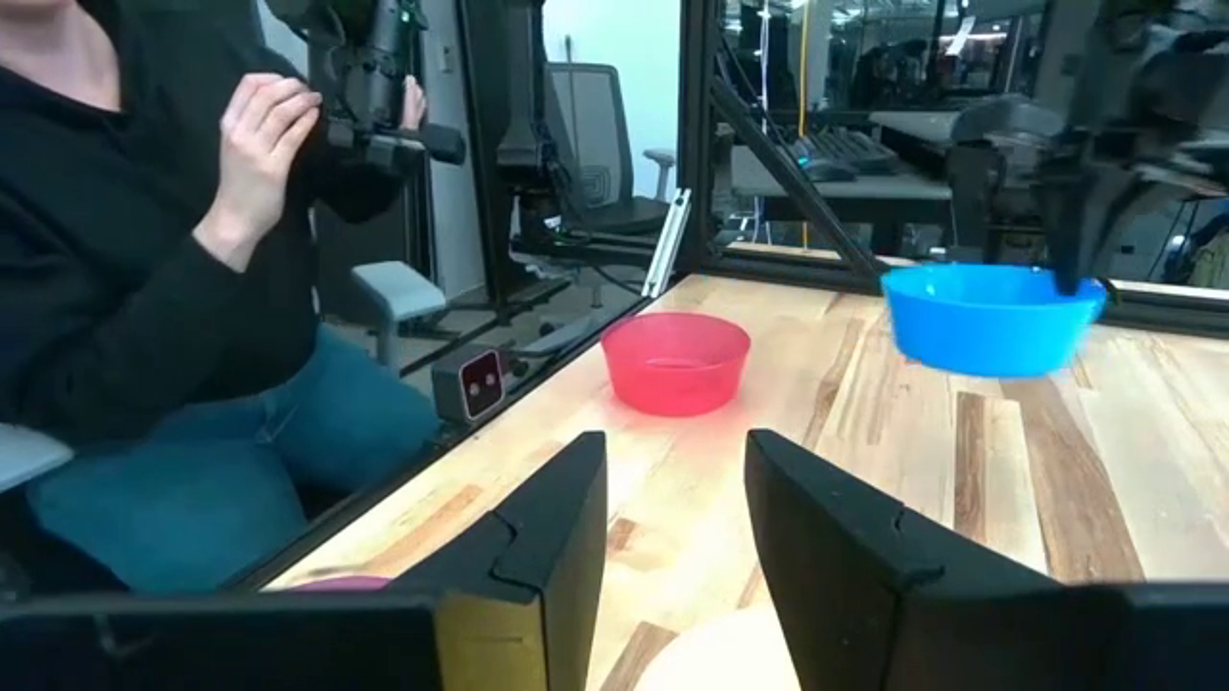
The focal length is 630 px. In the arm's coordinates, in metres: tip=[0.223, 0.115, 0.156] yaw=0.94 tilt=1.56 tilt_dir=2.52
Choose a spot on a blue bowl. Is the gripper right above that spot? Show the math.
Blue bowl: at (988, 323)
Going straight down, the gripper lands: below the image
Offset right in the image ~ 0.179 m
Offset up in the image ~ 0.219 m
Image right, in the arm's axes = (cos(yaw), sin(yaw)) = (cos(0.94), sin(0.94)) = (0.590, 0.808)
Image up, in the arm's axes = (-sin(yaw), cos(yaw)) = (-0.808, 0.590)
Move = offset right * image right + offset up * image up = 0.179 * (0.590, 0.808) + 0.219 * (-0.808, 0.590) = (-0.071, 0.274) m
Goal = tip + move = (0.223, 0.115) + (-0.071, 0.274) = (0.152, 0.389) m
Distance to move = sqrt((-0.071)**2 + 0.274**2) = 0.283 m
Lined up (within 0.02 m)? 0.283 >= 0.02, so no
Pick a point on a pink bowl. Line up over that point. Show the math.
Pink bowl: at (676, 352)
Going straight down, the gripper lands: below the image
Offset right in the image ~ 0.030 m
Offset up in the image ~ 0.418 m
Image right, in the arm's axes = (cos(yaw), sin(yaw)) = (cos(0.94), sin(0.94)) = (0.590, 0.808)
Image up, in the arm's axes = (-sin(yaw), cos(yaw)) = (-0.808, 0.590)
Move = offset right * image right + offset up * image up = 0.030 * (0.590, 0.808) + 0.418 * (-0.808, 0.590) = (-0.320, 0.271) m
Goal = tip + move = (0.223, 0.115) + (-0.320, 0.271) = (-0.097, 0.386) m
Distance to move = sqrt((-0.320)**2 + 0.271**2) = 0.419 m
Lined up before moving (within 0.02 m)? 0.419 >= 0.02, so no
